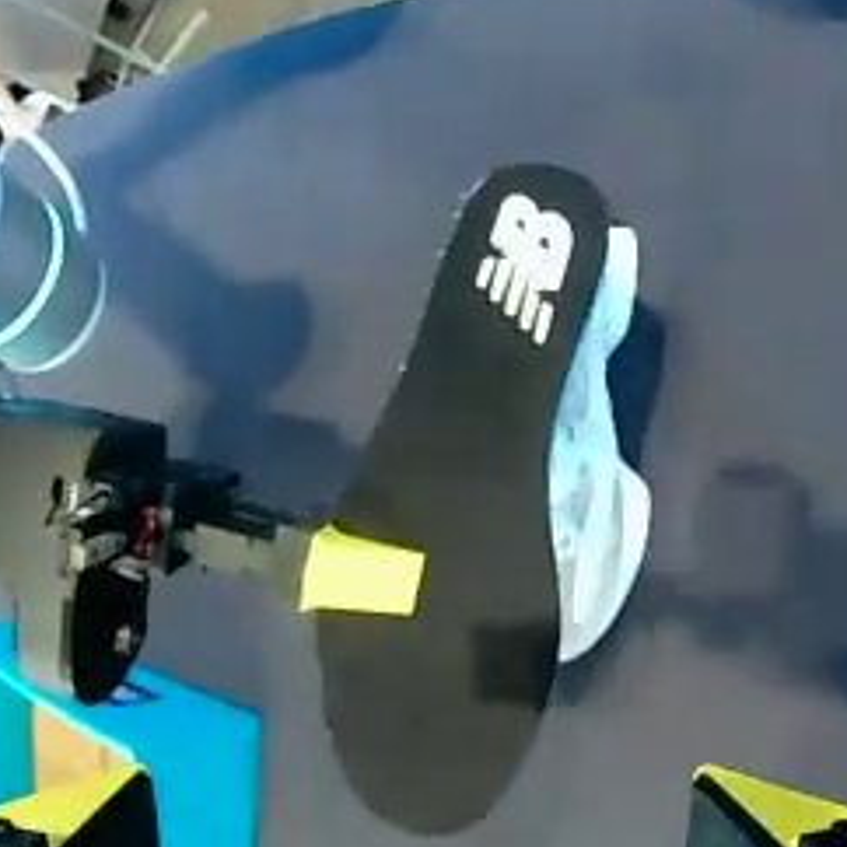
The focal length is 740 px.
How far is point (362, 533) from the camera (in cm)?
25.8
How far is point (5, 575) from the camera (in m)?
0.246
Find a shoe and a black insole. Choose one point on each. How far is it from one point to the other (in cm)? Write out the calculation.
Shoe: at (596, 498), depth ≈ 40.4 cm
Black insole: at (435, 694), depth ≈ 25.9 cm
Difference across the image ≈ 11.5 cm
Depth difference = 40.4 - 25.9 = 14.5 cm
Total distance = √(difference across the image² + depth difference²) = √(11.5² + 14.5²) = 18.5 cm
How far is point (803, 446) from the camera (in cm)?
40.2
